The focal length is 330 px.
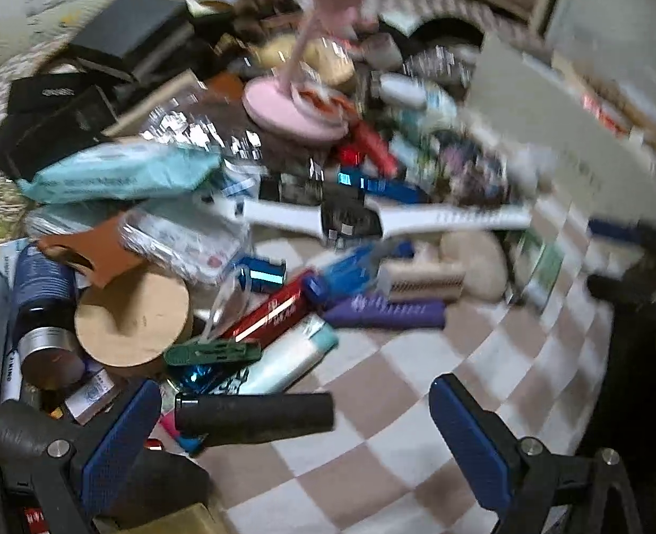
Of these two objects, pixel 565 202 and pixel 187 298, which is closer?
pixel 187 298

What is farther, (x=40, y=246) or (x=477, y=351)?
(x=477, y=351)

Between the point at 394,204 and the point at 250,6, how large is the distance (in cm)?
28.8

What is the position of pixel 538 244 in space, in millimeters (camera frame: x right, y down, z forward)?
(185, -22, 242)

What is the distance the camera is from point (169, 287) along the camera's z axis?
0.152 m

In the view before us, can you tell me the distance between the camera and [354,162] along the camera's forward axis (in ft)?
0.865

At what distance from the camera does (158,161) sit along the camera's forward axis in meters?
0.178

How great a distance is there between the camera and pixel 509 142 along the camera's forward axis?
1.109 ft

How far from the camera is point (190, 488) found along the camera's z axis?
10.1 cm

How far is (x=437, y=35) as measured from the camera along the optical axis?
399 mm

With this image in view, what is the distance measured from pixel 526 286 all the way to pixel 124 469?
25.3 centimetres

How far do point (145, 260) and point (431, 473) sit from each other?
0.608 feet

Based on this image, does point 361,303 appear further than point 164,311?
Yes

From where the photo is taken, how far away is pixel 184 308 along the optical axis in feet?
0.487

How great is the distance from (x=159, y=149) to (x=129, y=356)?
147 millimetres

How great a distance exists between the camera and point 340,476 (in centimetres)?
13.3

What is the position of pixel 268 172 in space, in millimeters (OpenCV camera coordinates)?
(-41, -66, 221)
